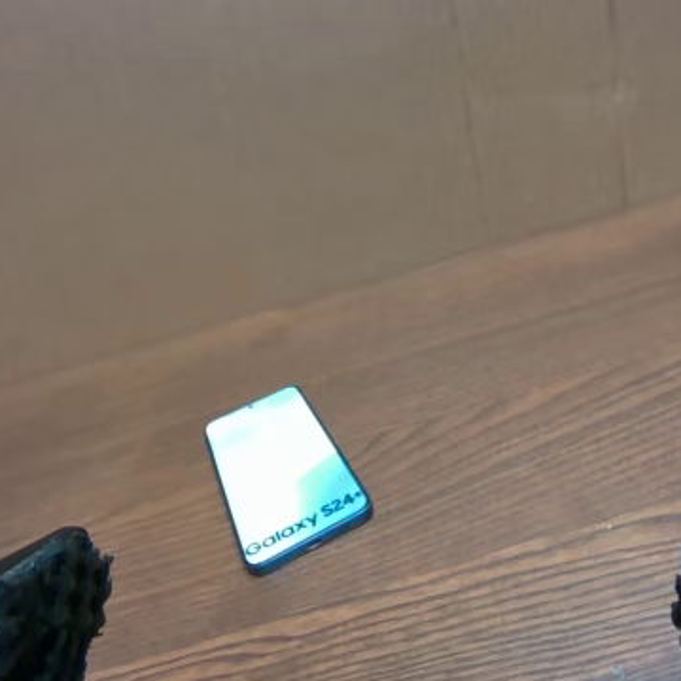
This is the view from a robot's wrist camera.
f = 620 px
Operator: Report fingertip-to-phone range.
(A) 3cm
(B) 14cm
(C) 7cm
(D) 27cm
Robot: (D)
